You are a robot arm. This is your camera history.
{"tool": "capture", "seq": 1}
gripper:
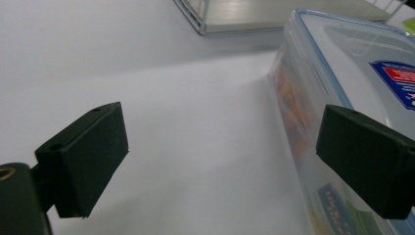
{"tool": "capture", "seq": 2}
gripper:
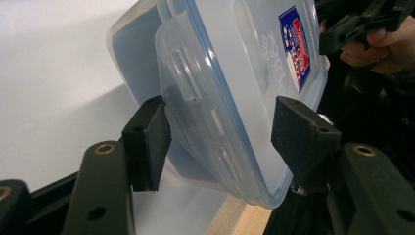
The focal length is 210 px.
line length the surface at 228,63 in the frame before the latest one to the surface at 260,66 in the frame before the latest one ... 4 cm
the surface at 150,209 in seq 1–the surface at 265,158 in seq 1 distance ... 9 cm
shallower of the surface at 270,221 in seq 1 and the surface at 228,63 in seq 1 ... the surface at 270,221 in seq 1
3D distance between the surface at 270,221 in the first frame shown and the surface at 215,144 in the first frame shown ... 6 cm
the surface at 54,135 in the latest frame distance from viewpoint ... 12 cm
